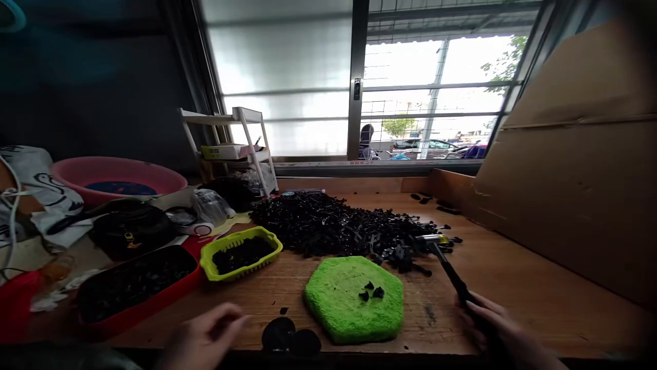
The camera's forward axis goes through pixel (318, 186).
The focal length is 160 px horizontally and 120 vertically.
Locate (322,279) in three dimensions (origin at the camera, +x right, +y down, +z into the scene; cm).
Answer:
(0.9, 26.8, 34.9)

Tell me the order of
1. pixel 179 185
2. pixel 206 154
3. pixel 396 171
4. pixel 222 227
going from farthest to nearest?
1. pixel 396 171
2. pixel 179 185
3. pixel 206 154
4. pixel 222 227

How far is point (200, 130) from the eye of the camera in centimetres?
82.0

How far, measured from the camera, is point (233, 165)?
0.972 m

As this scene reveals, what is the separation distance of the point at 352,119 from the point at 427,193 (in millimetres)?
708

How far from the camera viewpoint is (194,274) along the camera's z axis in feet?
1.176

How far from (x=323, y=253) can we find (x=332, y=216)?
166mm

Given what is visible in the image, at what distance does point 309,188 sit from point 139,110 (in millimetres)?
1013

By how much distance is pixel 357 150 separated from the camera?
2.964 ft

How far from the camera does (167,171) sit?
793 mm

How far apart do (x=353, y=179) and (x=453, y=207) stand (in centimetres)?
51.0

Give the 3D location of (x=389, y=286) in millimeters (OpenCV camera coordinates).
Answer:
(144, 269, 324)

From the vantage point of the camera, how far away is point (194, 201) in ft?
1.903

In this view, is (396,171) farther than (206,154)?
Yes

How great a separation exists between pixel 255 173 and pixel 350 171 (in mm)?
519

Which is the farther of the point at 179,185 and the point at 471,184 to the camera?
the point at 179,185

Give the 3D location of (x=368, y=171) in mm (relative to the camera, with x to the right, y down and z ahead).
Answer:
(295, -117, 944)

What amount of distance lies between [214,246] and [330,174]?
702 millimetres

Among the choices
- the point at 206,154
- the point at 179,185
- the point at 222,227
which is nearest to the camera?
the point at 222,227

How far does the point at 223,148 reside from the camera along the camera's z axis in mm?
687

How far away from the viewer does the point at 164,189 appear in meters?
0.776

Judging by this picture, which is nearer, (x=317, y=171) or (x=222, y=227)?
(x=222, y=227)

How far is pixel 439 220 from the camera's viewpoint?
1.991 feet
